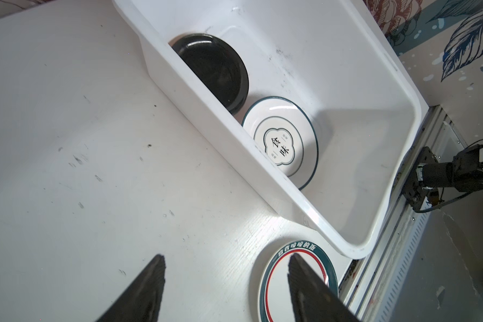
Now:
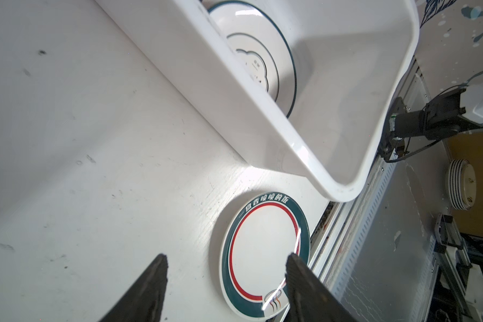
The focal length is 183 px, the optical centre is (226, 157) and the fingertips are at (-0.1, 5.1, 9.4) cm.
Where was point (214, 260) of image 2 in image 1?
[253, 297]
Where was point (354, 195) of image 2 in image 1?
[366, 253]
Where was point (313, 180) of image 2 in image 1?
[329, 242]
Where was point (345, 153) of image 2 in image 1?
[358, 216]
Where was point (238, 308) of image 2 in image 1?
out of view
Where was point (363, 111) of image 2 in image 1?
[374, 180]
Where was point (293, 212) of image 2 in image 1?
[320, 259]
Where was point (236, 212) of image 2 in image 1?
[271, 256]
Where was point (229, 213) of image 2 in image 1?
[265, 257]
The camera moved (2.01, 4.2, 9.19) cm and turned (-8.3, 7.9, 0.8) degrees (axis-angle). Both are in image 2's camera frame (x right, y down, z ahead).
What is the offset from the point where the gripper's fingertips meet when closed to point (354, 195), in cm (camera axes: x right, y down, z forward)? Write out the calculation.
Same point in image 1: (366, 253)
Lens distortion: small
Without the rotation = (366, 253) rotated by (8.3, -7.9, -0.8) degrees = (324, 213)
Disparity in x = 324 - 354 = -30 px
Pixels from centre = 324 - 226 = 98 px
Depth = (focal length * move right - pixels from centre * move ahead) / disparity = (183 * 2.01 - 98 * 9.19) / (-30) = (367.83 - 900.62) / (-30) = -532.79 / (-30) = 17.8 cm
Right of the camera ≈ 12.5 cm
Down from the camera ≈ 3.5 cm
Offset = (right, down, depth) - fingertips = (12.5, 3.5, 17.8) - (-0.1, 5.1, 9.4) = (12.6, -1.6, 8.4) cm
Would closing now pinch that exact spot? no
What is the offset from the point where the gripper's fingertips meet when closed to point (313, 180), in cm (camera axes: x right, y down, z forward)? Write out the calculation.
Same point in image 1: (329, 242)
Lens distortion: small, but non-square pixels can throw off triangulation
Depth by eye ≈ 15.6 cm
Right of the camera = (x - centre x) * depth / focal length = (313 - 226) * 15.6 / 183 = 7.4 cm
Down from the camera = (y - centre y) * depth / focal length = (180 - 157) * 15.6 / 183 = 2.0 cm
Offset = (right, down, depth) - fingertips = (7.4, 2.0, 15.6) - (-0.1, 5.1, 9.4) = (7.5, -3.1, 6.2) cm
Would closing now pinch that exact spot? no
